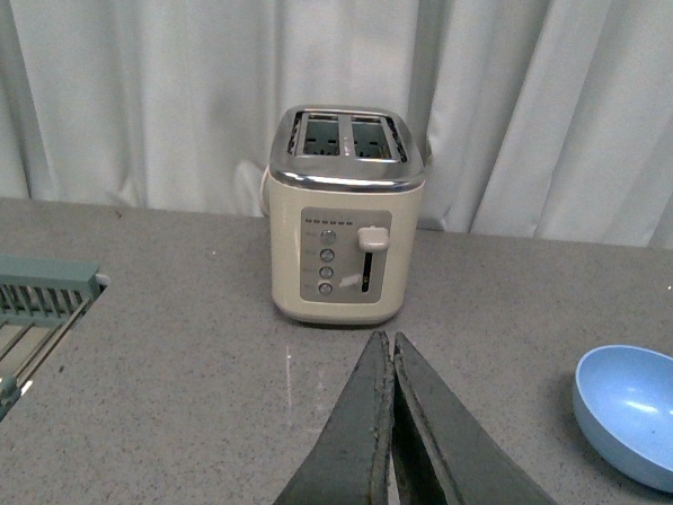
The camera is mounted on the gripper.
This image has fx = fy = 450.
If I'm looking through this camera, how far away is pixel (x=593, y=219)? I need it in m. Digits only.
0.677
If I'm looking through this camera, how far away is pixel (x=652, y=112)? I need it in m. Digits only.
0.589
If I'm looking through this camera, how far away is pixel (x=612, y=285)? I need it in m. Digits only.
0.610
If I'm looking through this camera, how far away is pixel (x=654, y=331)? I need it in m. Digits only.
0.527
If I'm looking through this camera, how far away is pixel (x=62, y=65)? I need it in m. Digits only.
0.599
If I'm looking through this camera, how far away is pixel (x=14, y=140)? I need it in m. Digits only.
0.680
